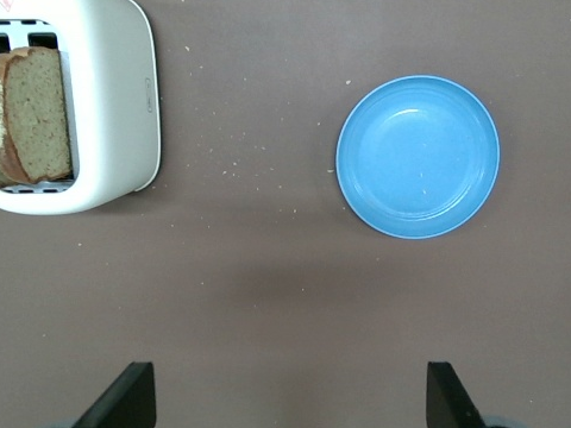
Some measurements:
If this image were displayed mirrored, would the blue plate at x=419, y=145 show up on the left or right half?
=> left
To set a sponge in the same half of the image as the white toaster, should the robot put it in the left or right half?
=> left
